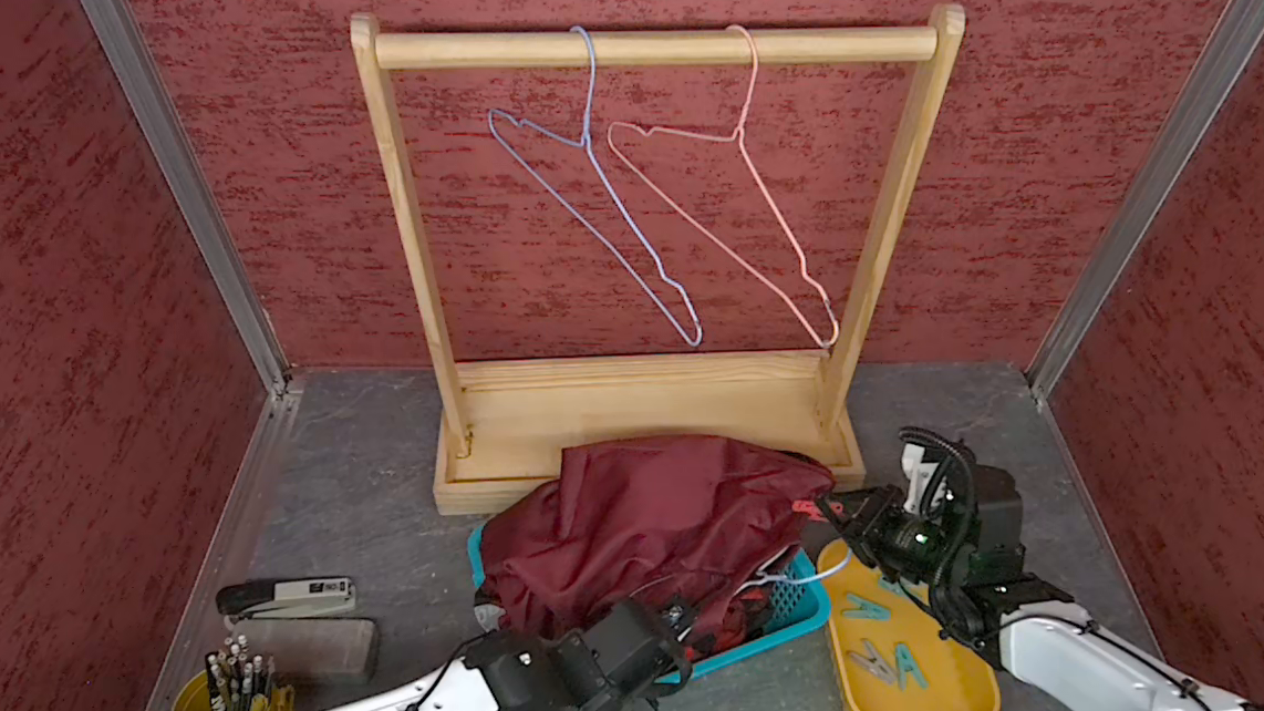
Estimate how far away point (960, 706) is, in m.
0.906
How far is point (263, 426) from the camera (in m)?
1.231
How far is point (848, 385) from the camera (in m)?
1.053
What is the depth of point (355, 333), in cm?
123.0
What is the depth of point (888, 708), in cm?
91.3
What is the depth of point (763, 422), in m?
1.168
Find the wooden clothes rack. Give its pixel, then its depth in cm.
(493, 419), 117.9 cm
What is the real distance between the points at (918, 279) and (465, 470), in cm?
68.7
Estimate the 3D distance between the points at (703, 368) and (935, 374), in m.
0.371
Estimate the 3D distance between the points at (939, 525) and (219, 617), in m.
0.818
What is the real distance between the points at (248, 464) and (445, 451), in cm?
33.1
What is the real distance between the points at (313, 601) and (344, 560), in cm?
9.2
